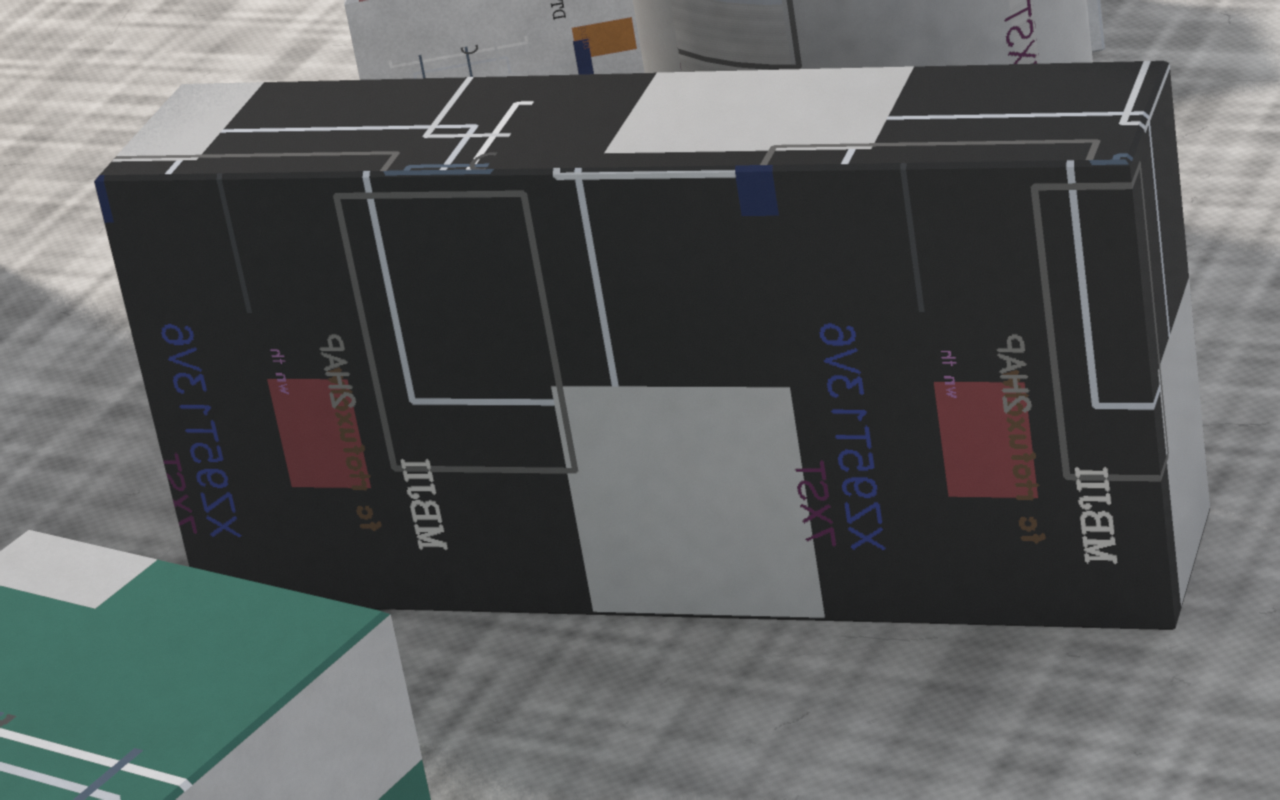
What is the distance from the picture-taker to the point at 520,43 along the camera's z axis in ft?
2.673

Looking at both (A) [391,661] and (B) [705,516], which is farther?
(B) [705,516]

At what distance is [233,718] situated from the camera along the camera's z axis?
1.628 feet

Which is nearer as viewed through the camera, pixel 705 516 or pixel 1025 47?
pixel 705 516

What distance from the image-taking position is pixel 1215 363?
2.275 feet

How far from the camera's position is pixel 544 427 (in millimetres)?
629

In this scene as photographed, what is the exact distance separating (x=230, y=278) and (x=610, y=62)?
205 millimetres

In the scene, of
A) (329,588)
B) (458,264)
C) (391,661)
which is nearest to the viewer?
(391,661)

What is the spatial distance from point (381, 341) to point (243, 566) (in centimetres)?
5.9

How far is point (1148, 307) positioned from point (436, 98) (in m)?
0.133

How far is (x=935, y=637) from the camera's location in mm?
624

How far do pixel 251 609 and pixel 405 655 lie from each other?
0.126m

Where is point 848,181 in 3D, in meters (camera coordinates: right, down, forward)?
(0.034, -0.035, 0.588)

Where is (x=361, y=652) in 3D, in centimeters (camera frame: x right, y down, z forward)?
(-3.9, 3.6, 51.1)

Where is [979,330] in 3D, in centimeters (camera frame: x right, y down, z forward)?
(5.6, -1.1, 59.5)

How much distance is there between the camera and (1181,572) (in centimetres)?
61.8

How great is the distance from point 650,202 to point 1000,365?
64mm

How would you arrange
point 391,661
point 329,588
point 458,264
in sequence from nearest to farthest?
point 391,661 → point 458,264 → point 329,588

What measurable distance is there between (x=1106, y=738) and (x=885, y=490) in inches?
2.30

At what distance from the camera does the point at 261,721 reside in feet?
1.625

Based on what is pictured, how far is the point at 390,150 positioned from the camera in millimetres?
620

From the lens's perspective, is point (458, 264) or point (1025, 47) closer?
point (458, 264)

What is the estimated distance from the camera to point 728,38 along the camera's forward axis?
2.231ft
